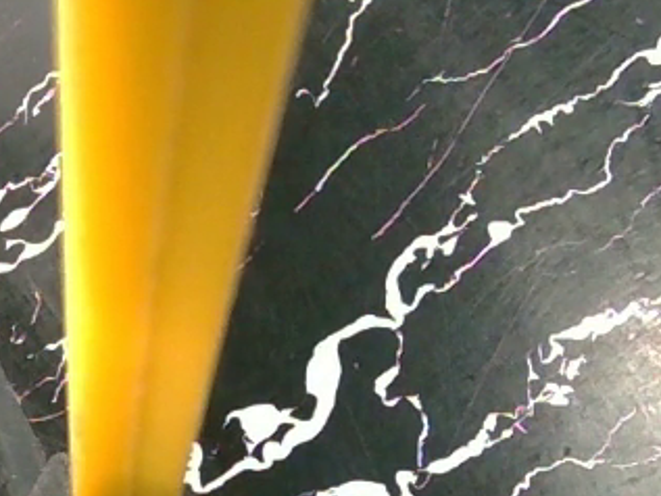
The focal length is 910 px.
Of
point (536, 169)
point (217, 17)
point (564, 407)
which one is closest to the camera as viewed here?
point (217, 17)

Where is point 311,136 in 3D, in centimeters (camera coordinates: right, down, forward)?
(-0.8, -3.9, 33.0)

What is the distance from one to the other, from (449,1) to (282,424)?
15.3 centimetres

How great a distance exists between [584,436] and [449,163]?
95 millimetres

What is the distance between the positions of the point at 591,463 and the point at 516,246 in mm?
68

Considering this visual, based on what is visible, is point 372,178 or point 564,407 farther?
point 372,178

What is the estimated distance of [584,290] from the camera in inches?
11.32

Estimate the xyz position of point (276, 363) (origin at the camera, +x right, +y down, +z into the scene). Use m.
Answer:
(-0.019, 0.039, 0.308)

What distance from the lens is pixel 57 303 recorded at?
344 mm

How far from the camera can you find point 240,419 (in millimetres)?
305

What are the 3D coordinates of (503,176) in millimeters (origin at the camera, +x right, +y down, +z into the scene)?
(52, -21, 306)

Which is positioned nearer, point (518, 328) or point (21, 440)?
point (518, 328)

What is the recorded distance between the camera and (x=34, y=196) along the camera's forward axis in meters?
0.361

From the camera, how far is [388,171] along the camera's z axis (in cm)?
31.7

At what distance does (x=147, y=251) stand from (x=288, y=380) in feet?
0.848

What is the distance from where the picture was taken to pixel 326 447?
0.294 m

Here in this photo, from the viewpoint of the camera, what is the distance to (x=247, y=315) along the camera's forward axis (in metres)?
0.317

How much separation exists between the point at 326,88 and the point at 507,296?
99 mm

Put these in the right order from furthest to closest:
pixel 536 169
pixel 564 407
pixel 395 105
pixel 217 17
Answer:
pixel 395 105 → pixel 536 169 → pixel 564 407 → pixel 217 17

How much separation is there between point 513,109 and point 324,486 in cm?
13.4

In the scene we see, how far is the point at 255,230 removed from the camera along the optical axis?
1.069 feet

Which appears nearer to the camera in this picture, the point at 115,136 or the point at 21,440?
the point at 115,136

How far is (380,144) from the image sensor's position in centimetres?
32.2
